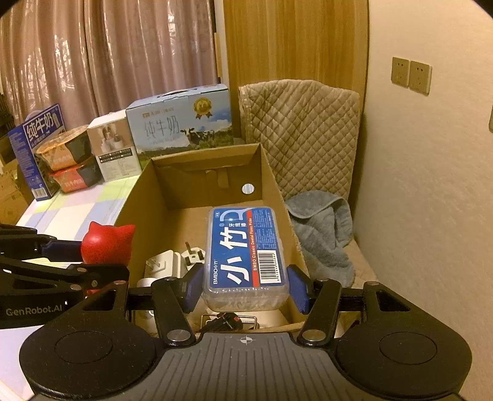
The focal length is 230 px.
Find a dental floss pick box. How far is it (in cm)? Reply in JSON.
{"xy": [245, 246], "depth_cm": 14.1}
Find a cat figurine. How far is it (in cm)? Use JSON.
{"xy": [107, 243], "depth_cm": 15.0}
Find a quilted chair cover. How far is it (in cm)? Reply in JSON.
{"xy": [302, 129], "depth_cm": 68.5}
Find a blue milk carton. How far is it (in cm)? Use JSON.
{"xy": [181, 123], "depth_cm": 53.8}
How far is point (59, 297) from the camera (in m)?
0.08
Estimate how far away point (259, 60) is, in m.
0.58
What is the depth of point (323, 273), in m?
0.62
